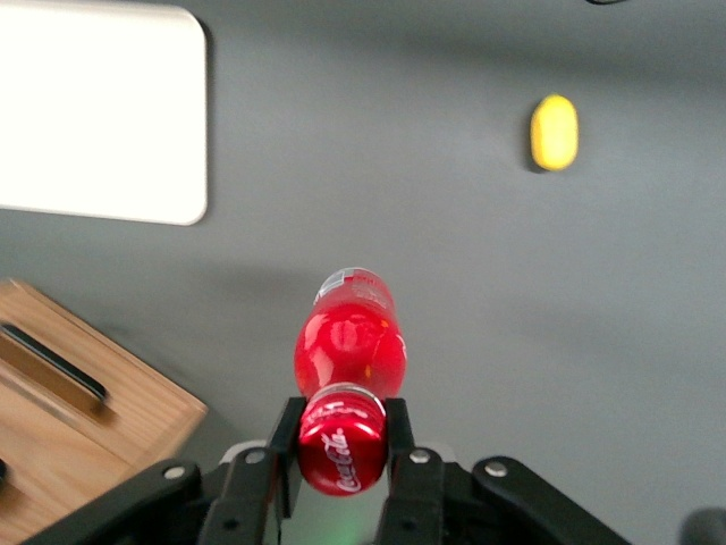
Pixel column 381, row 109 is 0.000 m above the tabletop.
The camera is 0.584 m above the tabletop.
